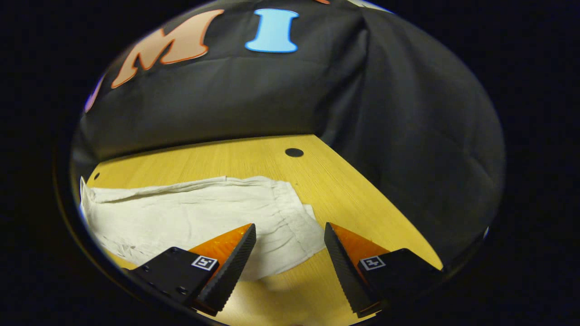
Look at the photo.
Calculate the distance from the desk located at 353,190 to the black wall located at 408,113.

52.2 centimeters

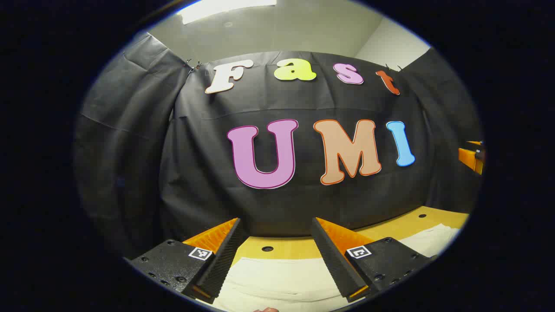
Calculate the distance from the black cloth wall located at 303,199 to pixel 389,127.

65.8 centimeters

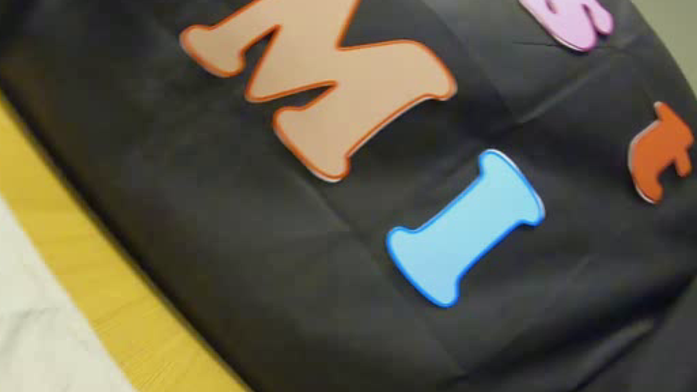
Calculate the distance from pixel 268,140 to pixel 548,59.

51.5 centimeters

